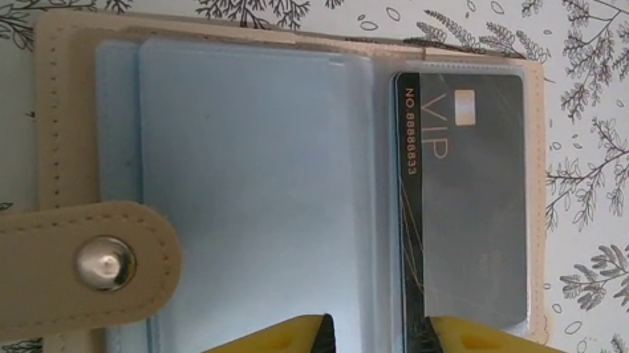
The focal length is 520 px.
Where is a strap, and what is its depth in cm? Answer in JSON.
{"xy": [23, 288], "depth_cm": 8.9}
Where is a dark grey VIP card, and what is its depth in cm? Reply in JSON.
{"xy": [459, 121], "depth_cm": 16.0}
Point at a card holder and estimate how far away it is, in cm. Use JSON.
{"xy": [69, 36], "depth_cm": 10.8}
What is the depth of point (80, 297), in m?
0.088
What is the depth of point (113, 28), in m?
0.114
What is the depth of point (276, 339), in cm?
8.0
